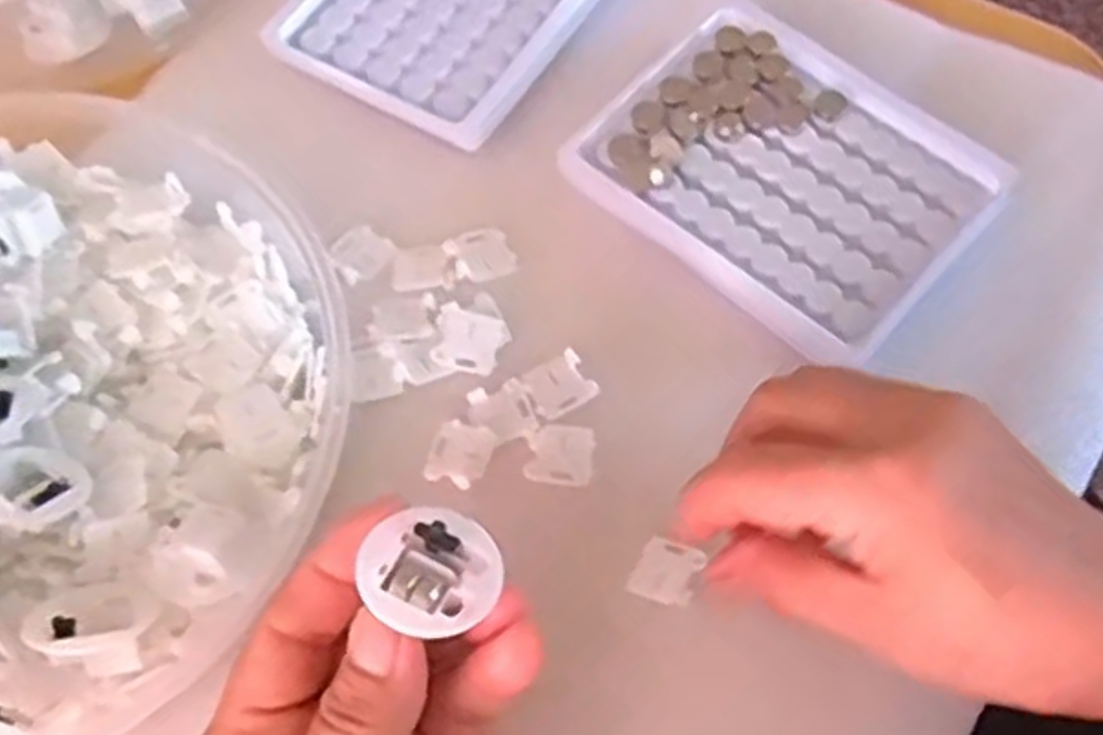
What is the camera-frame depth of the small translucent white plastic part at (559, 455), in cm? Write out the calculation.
Edge pixels: (521, 469), (594, 468)
Actual size across the view: about 2.3 cm
Size in the image = sqrt((594 - 521)^2 + (469 - 468)^2) = 73 px
Focal length: about 1040 px
Depth = focal length * actual size / size in the image = 1040 * 2.3 / 73 = 32.8 cm
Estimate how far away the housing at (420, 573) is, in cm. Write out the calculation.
Edge pixels: (354, 571), (505, 571)
Actual size across the view: about 3.6 cm
Size in the image = 505 - 354 = 151 px
Depth = focal length * actual size / size in the image = 1040 * 3.6 / 151 = 24.8 cm
